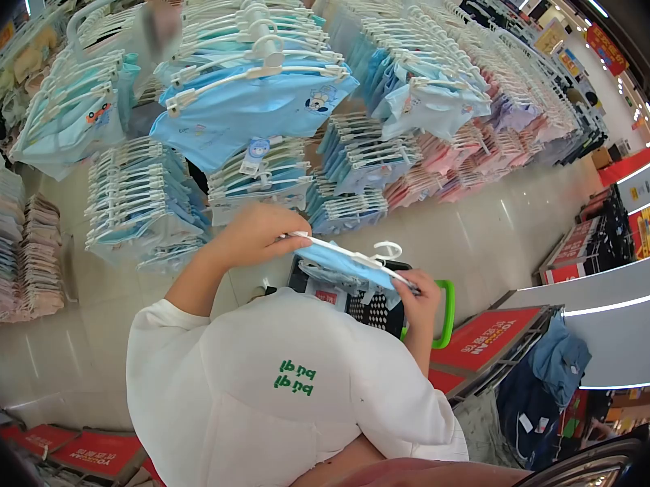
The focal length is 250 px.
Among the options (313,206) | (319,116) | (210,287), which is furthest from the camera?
(313,206)

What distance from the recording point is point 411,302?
0.380 meters

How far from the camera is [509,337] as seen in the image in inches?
39.70

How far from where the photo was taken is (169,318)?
0.283 m

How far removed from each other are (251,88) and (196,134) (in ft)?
0.337

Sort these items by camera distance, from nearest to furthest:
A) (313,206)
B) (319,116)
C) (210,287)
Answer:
1. (210,287)
2. (319,116)
3. (313,206)

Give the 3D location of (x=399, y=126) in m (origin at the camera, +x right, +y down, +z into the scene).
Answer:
(0.165, -0.258, 0.494)

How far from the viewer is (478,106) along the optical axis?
47.0 cm

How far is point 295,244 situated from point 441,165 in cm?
89.6

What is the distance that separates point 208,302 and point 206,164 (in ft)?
0.715

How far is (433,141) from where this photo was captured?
872 millimetres

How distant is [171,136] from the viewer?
0.895ft

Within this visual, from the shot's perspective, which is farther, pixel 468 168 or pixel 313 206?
pixel 468 168

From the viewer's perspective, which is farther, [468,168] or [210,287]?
[468,168]

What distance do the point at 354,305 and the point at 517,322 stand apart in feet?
3.444

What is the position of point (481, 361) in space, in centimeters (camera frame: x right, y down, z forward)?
(75.2, 58.3, 93.5)

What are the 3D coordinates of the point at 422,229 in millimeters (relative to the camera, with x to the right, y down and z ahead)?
(735, -103, 1773)

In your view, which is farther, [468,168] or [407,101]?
[468,168]

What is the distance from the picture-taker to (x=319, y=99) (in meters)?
0.367

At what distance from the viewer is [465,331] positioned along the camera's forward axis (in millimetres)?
1468

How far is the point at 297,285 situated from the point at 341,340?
46.78 inches

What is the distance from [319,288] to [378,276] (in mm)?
1096

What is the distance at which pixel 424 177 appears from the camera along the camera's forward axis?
1.186 meters
